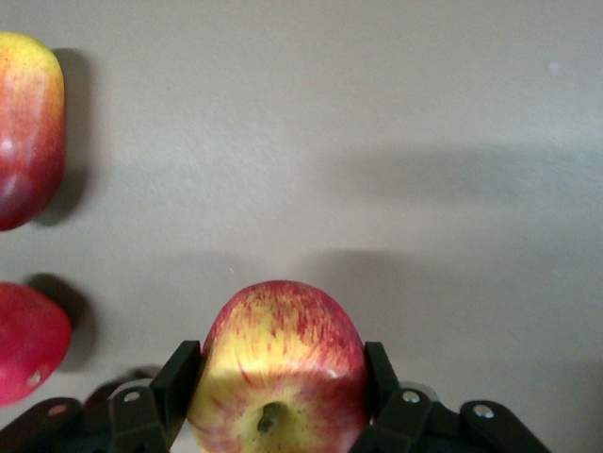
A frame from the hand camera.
1. What's the distance from my viewpoint to the spot at (503,336), in mm?
It's about 236 mm away.
2. If I drew a straight line from the spot at (582,45) to the apple at pixel (280,364), how long would it be, in mm?
Around 239 mm, point to point.
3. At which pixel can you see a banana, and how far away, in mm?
I can't spot any banana.
